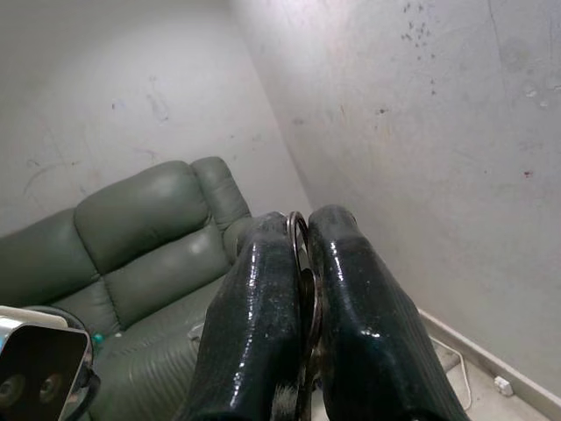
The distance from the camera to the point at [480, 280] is 88 centimeters.
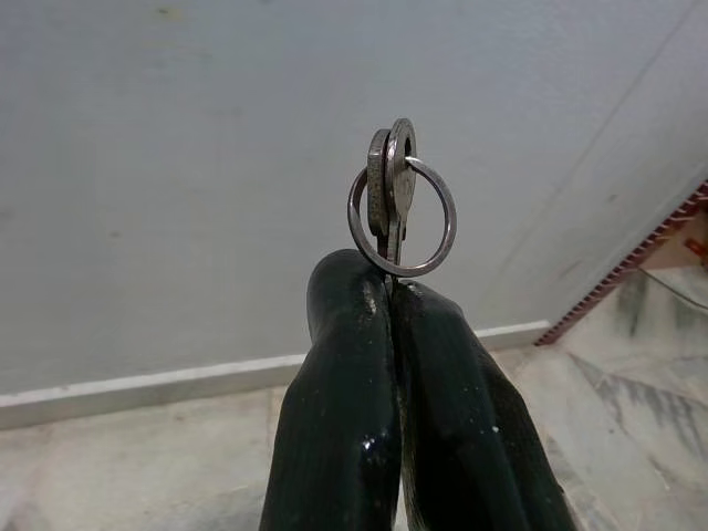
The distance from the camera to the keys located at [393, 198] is 9 centimeters.
